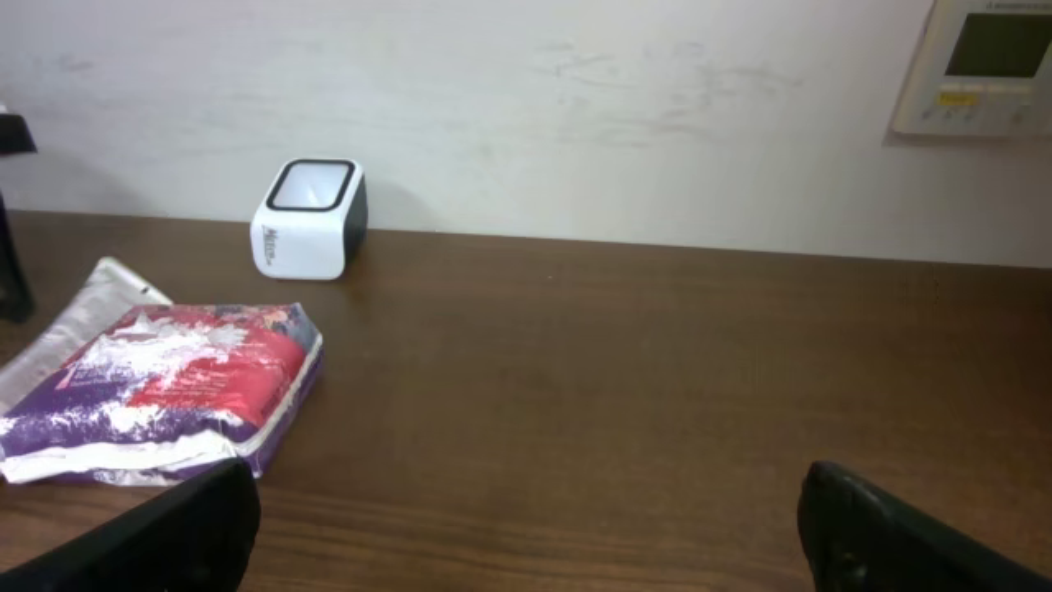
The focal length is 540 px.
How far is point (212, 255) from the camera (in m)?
0.570
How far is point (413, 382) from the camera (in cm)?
39.2
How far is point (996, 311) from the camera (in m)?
0.515
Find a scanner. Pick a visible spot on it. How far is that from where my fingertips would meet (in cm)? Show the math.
Where the fingertips would meet: pixel (520, 489), depth ≈ 9.5 cm
Scanner: pixel (309, 219), depth ≈ 50.2 cm
Forward = object depth − fingertip depth = 50.2 − 9.5 = 40.7 cm
Right of the fingertips ≈ -19.9 cm
Down from the fingertips ≈ -10.5 cm
Straight-line distance = √(forward² + right² + down²) = √(40.7² + (-19.9)² + (-10.5)²) = 46.5 cm
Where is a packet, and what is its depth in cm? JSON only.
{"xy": [165, 387], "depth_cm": 28.6}
